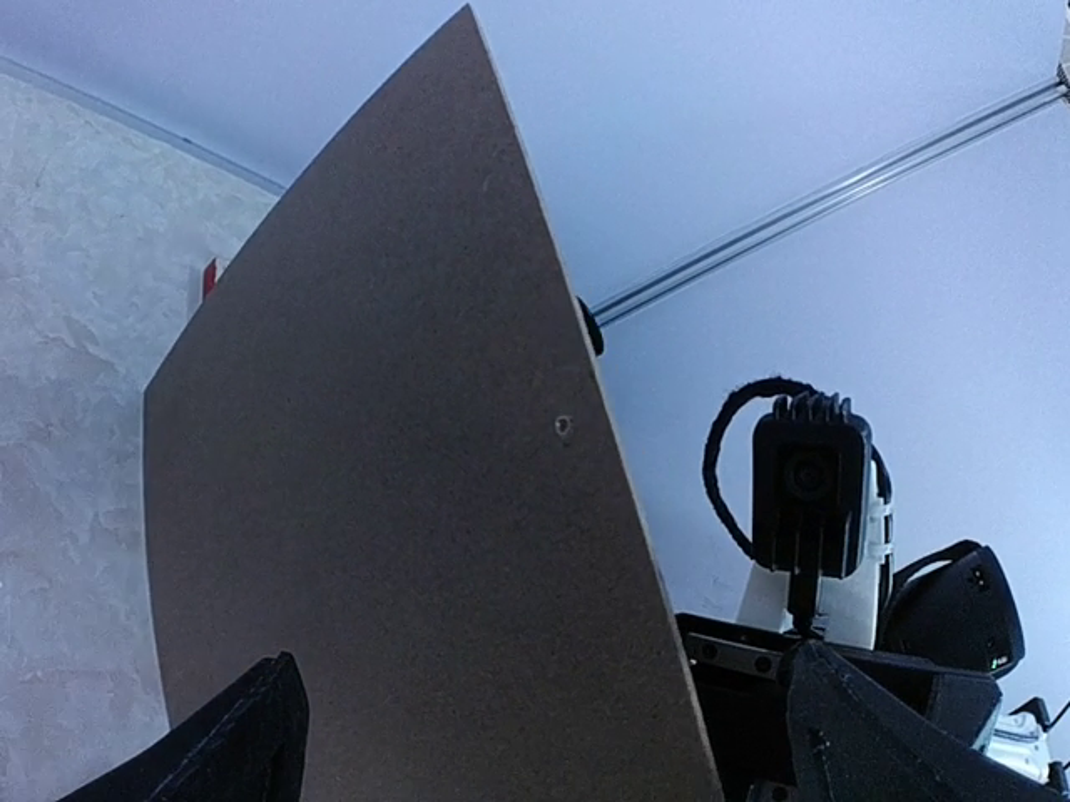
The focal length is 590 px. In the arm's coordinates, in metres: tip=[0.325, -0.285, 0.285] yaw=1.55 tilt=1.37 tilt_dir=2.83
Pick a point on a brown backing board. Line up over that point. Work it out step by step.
Brown backing board: at (373, 502)
Going straight down, the gripper lands at: (101, 727)
Error right in the image ≈ -0.004 m
Error up in the image ≈ 0.059 m
Image right, in the arm's axes = (cos(yaw), sin(yaw)) = (cos(1.55), sin(1.55)) = (0.021, 1.000)
Image up, in the arm's axes = (-sin(yaw), cos(yaw)) = (-1.000, 0.021)
Move = error right × image right + error up × image up = -0.004 × (0.021, 1.000) + 0.059 × (-1.000, 0.021) = (-0.059, -0.003) m
New position = tip + move = (0.325, -0.285) + (-0.059, -0.003) = (0.266, -0.288) m
Distance to move = √((-0.059)² + (-0.003)²) = 0.059 m
Lined up to begin with (within 0.02 m)? 0.059 ≥ 0.02, so no
